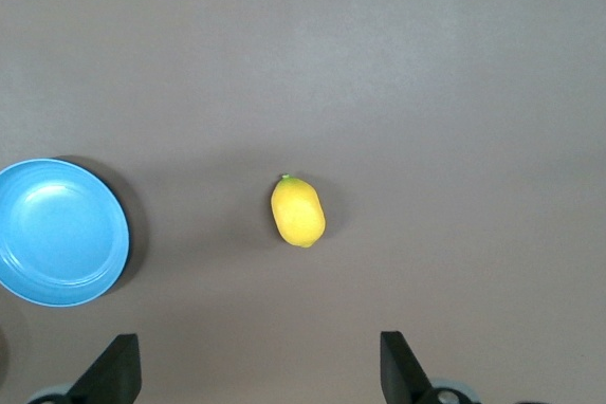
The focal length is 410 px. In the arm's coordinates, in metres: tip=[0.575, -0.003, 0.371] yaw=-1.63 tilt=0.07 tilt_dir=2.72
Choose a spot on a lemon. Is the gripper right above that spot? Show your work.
Lemon: pixel (296, 205)
Going straight down, the gripper lands at: (283, 188)
Gap right in the image ≈ 0.015 m
Gap up in the image ≈ -0.017 m
Image right, in the arm's axes = (cos(yaw), sin(yaw)) = (cos(-1.63), sin(-1.63)) = (-0.059, -0.998)
Image up, in the arm's axes = (-sin(yaw), cos(yaw)) = (0.998, -0.059)
Move = gap right · image right + gap up · image up = 0.015 · (-0.059, -0.998) + (-0.017) · (0.998, -0.059) = (-0.018, -0.014) m
Goal = tip + move = (0.575, -0.003) + (-0.018, -0.014) = (0.557, -0.017) m
Length of the move = √((-0.018)² + (-0.014)²) = 0.023 m
Lined up (within 0.02 m)? 0.023 ≥ 0.02, so no
